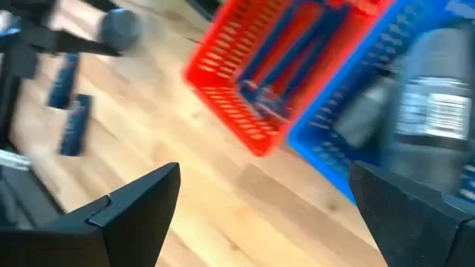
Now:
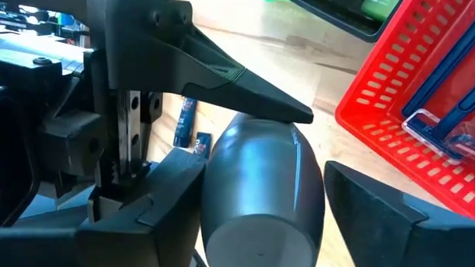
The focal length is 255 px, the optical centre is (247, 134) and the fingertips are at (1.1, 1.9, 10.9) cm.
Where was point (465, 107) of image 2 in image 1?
[270, 79]
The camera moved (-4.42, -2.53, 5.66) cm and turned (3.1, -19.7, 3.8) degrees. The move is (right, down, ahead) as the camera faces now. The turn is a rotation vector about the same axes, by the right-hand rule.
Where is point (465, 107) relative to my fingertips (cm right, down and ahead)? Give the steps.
Match in image 1: (270, 79)
Lens distortion: small
Corrected for the turn = (270, 79) rotated by (-3.1, 19.7, -3.8) degrees = (361, 84)
Disparity in x = 361 - 465 = -104 px
Pixels from centre = 361 - 247 = 114 px
Depth = (focal length × move right - pixels from centre × move ahead) / disparity = (255 × (-4.42) - 114 × 5.66) / (-104) = (-1127.1 - 645.24) / (-104) = -1772.34 / (-104) = 17.0 cm
Right of the camera ≈ 14.7 cm
Down from the camera ≈ -1.8 cm
Offset = (right, down, depth) - fingertips = (14.7, -1.8, 17.0) - (1.1, 1.9, 10.9) = (13.6, -3.7, 6.1) cm
If I closed now, would that point be between the fingertips? no
